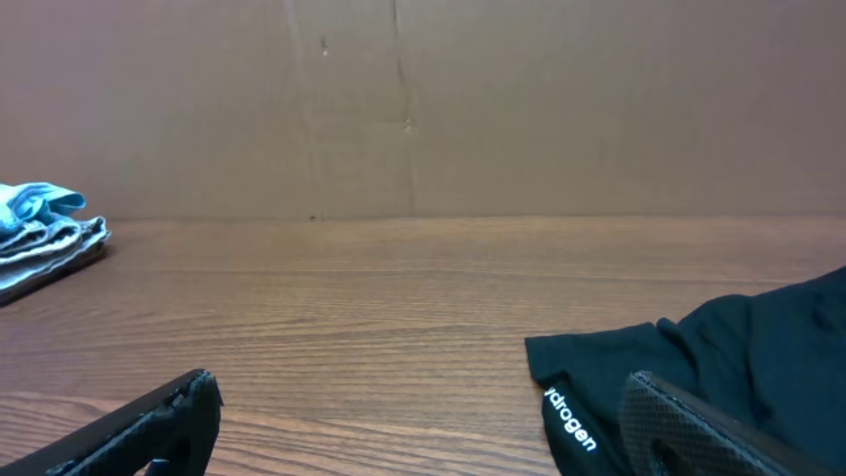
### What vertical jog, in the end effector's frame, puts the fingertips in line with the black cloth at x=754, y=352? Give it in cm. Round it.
Move 14 cm down.

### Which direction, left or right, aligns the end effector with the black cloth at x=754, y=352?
The answer is right.

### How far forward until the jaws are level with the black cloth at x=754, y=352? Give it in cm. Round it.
Roughly 18 cm.

